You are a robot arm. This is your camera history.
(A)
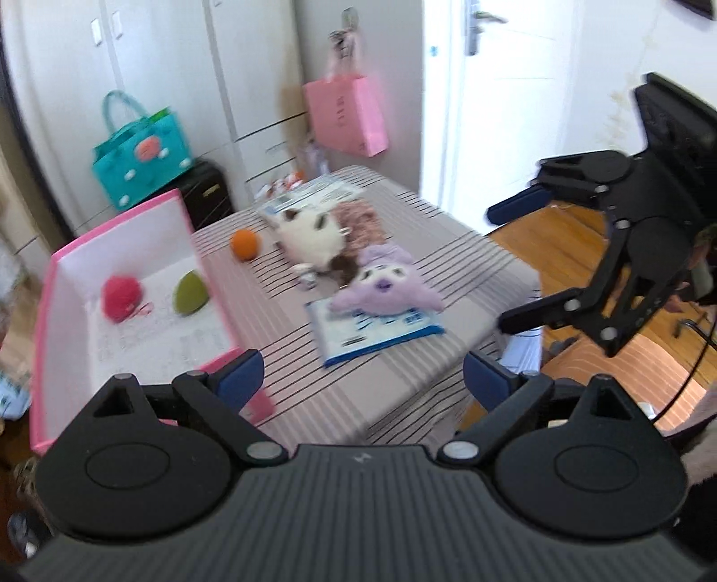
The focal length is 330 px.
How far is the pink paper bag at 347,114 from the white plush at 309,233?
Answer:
789 mm or so.
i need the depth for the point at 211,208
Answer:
Around 1001 mm.
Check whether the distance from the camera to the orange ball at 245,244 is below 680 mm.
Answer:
Yes.
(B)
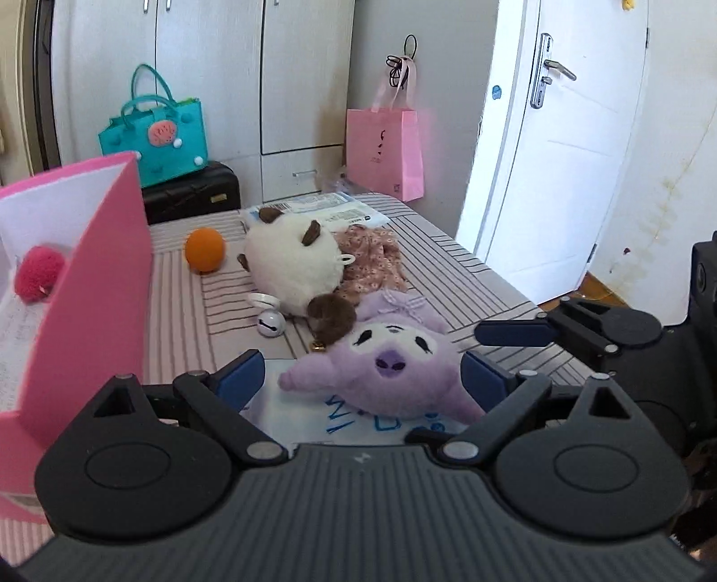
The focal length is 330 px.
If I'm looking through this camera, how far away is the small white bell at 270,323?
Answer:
The depth is 228 mm.
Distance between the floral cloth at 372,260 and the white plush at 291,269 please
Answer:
approx 74 mm
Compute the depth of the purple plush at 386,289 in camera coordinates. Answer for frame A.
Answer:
It's 324 mm away.
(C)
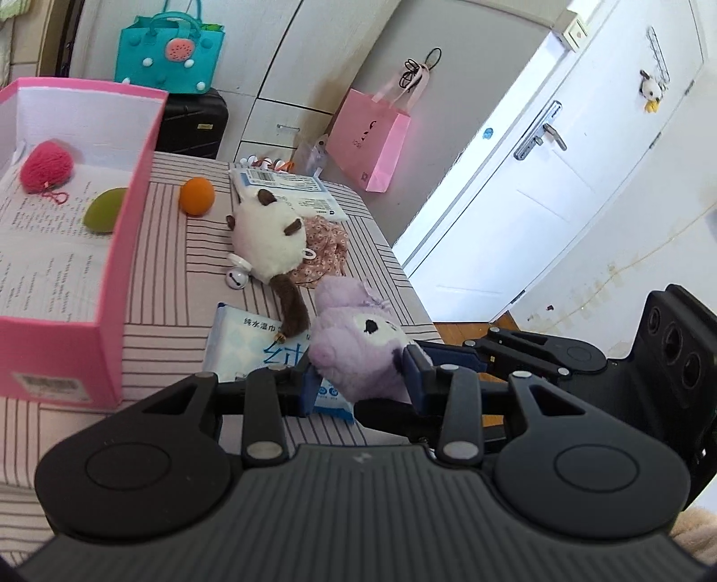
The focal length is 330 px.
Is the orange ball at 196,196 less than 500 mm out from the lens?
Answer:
Yes.
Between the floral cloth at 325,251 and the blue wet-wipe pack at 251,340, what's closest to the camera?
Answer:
The nearer one is the blue wet-wipe pack.
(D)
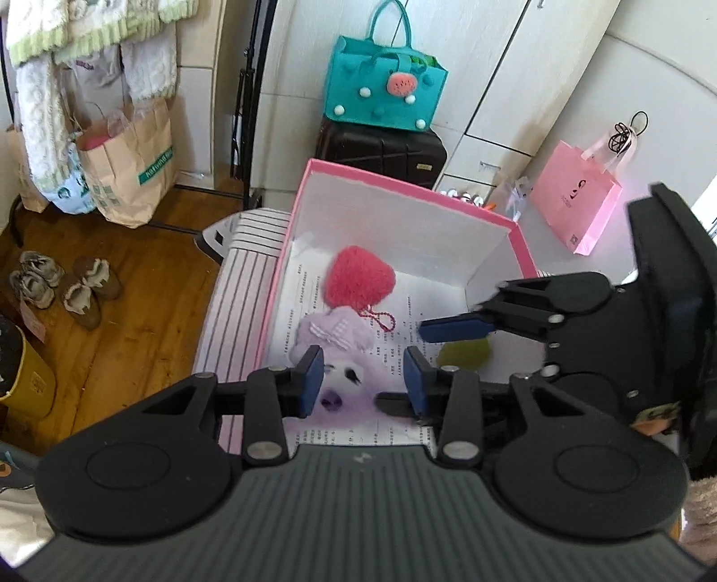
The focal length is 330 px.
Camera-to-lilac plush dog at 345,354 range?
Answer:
Estimated at 264 mm.
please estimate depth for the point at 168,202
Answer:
That's 1144 mm.
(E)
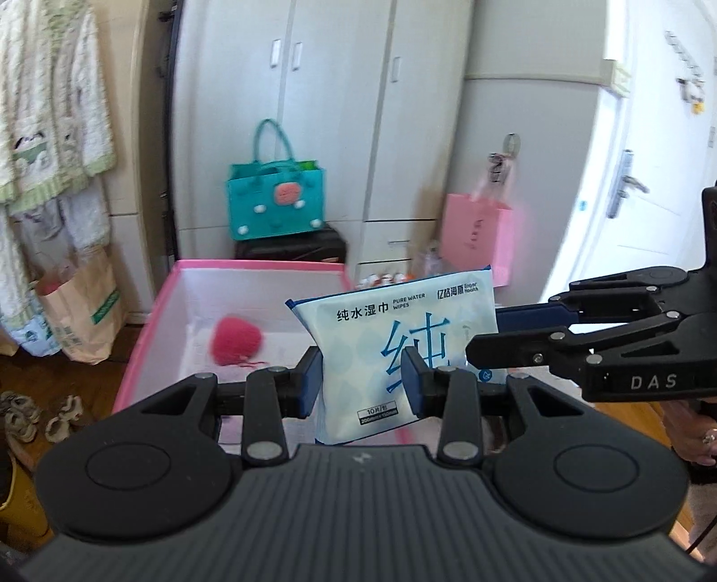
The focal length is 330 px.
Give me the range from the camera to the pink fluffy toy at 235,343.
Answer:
Estimated at 365 mm.
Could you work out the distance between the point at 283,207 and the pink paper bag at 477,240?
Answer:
Looks like 638 mm.
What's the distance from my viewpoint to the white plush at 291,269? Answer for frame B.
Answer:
The camera is 224 mm from the white plush at 291,269.
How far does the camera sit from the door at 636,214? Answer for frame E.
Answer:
That's 824 mm.
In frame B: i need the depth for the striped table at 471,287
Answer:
Roughly 315 mm.
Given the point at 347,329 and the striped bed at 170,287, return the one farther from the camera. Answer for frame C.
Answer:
My answer is the striped bed at 170,287.
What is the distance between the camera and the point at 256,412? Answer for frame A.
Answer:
259 mm from the camera.
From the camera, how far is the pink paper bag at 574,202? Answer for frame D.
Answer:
Around 876 mm.
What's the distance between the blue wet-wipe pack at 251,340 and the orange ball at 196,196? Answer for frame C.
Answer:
Roughly 170 mm.
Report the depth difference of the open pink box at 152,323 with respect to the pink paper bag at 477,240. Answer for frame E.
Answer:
Something like -817 mm.
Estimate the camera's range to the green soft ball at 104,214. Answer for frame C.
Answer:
Close to 234 mm.
